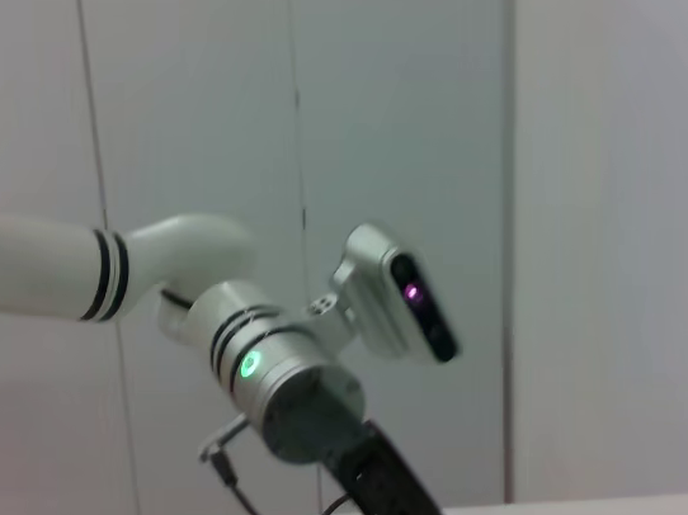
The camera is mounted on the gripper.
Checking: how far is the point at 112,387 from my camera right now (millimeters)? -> Around 1462 mm.
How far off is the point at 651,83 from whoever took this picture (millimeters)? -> Close to 770 mm.
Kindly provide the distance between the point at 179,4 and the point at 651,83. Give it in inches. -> My estimate is 30 in.
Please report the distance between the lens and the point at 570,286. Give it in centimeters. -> Depth: 103 cm.
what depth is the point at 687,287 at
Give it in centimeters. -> It's about 73 cm away.
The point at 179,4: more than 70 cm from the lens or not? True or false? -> true
